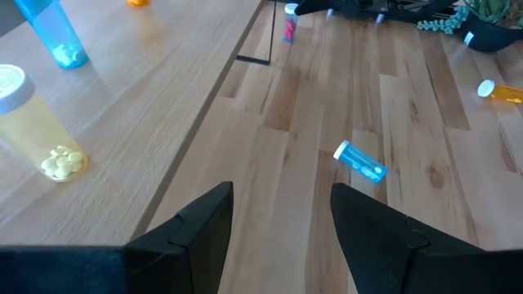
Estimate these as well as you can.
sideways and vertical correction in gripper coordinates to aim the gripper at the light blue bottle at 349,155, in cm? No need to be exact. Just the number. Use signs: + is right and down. (+10, +7)
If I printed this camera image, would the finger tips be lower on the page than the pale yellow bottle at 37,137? yes
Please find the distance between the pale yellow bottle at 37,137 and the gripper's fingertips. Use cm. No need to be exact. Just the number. 12
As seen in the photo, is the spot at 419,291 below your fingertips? yes
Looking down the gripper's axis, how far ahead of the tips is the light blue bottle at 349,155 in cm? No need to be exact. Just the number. 21
